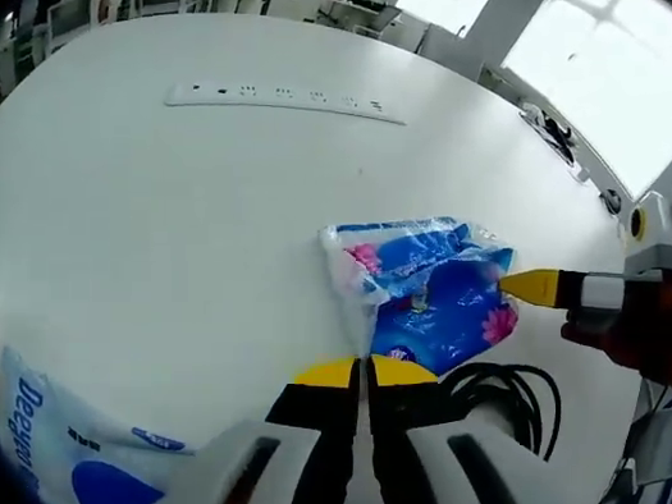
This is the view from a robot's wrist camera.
1. Tell me if the white power strip @ (286, 97) is beyond 4.4 inches from the camera. Yes or no?
Yes.
2. Tell me if the spot at pixel (248, 72) is beyond 6 inches from the camera. Yes or no?
Yes.
3. Tell me if the blue tissue packet @ (430, 292) is beyond 4 inches from the camera. Yes or no?
Yes.
4. Tell me if the spot at pixel (384, 137) is beyond 5 inches from the camera. Yes or no?
Yes.
5. Tell me if the spot at pixel (393, 250) is beyond 10 inches from the camera. Yes or no?
No.
6. Tell me if the white table @ (177, 228) is beyond 4 inches from the camera. Yes or no?
Yes.
7. How much further from the lens than the spot at pixel (437, 354) is the spot at pixel (579, 115)? Measure in inches.
44.7
8. What's the camera's distance to the spot at pixel (469, 73)? Measure in inches.
46.4
